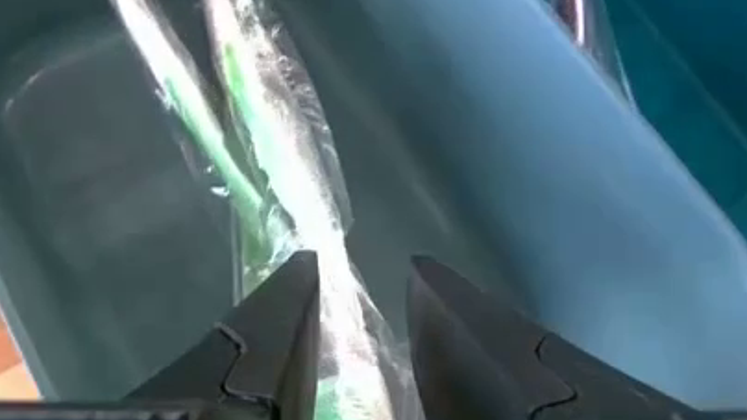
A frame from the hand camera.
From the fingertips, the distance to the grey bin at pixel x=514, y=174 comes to nine centimetres.
